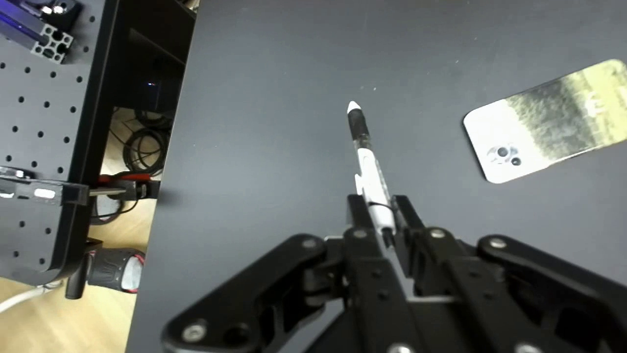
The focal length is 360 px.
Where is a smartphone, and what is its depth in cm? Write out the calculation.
Location: (519, 124)
Edges: (541, 84), (568, 158)
Size in the image = sqrt((568 - 541)^2 + (158 - 84)^2) = 79 px
Physical size: about 7.4 cm
Distance = focal length * physical size / size in the image = 360 * 7.4 / 79 = 33.7 cm
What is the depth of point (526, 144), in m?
0.342
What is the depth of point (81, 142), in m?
0.351
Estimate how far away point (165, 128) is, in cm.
118.4
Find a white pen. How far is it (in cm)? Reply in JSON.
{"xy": [372, 172], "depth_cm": 17.7}
